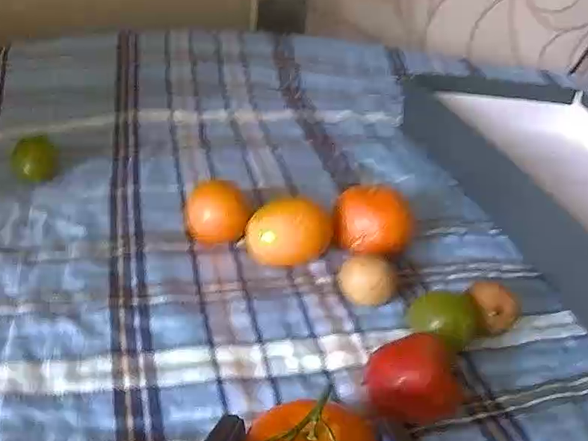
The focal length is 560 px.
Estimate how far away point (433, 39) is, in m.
0.626
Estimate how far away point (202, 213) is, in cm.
25.1
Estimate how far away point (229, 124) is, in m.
0.362
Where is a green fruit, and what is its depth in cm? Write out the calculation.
Position in the image: (446, 314)
Opposite edges: (416, 299), (478, 330)
Span in pixels = sqrt((478 - 416)^2 + (330 - 299)^2) = 69 px
Physical span: about 2.8 cm
Depth = focal length * physical span / span in pixels = 560 * 2.8 / 69 = 22.7 cm
